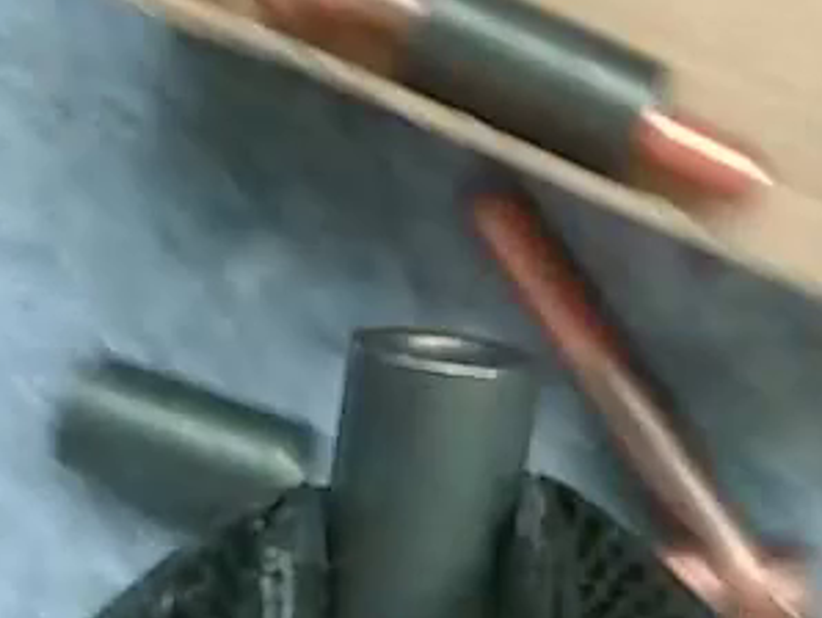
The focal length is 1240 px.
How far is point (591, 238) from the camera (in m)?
0.180
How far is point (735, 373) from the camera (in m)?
0.179
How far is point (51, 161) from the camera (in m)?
0.187
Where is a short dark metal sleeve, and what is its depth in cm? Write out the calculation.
Pixel: (437, 404)
Edges: (326, 519), (501, 546)
Apparent span = √((501 - 326)² + (546 - 519)²) = 177 px
Real span ≈ 1.6 cm
Depth = focal length × real span / apparent span = 1240 × 1.6 / 177 = 11.2 cm
